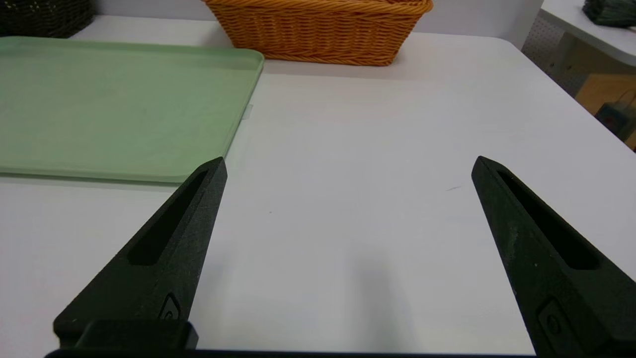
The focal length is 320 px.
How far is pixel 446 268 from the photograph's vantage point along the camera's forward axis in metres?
0.211

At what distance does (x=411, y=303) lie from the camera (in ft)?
0.631

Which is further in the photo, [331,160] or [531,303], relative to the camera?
[331,160]

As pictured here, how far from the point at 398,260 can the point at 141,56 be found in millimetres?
427

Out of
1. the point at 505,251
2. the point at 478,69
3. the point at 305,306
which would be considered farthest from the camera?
the point at 478,69

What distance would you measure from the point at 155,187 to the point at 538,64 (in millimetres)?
1008

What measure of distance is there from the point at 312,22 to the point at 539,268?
0.387m

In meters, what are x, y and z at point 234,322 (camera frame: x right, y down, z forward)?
(-0.048, 0.079, 0.180)

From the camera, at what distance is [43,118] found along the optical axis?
0.317 metres

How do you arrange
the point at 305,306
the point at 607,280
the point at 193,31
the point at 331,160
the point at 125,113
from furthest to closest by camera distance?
the point at 193,31
the point at 125,113
the point at 331,160
the point at 305,306
the point at 607,280

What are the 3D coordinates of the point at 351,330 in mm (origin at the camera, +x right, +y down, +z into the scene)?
(17, 83, 179)

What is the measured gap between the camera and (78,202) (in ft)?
0.784

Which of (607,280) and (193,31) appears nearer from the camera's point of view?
(607,280)

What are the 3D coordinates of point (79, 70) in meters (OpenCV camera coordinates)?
(-0.298, -0.136, 0.395)

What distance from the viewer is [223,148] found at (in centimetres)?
29.0

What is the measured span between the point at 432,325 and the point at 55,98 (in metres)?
0.422

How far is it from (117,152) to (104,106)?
0.296 feet

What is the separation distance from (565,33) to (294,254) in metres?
0.930

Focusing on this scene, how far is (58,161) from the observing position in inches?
10.70

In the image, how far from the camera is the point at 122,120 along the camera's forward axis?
319 millimetres

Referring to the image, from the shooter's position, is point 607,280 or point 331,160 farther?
point 331,160

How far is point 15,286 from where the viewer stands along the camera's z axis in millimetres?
190

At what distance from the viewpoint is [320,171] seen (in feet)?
0.908
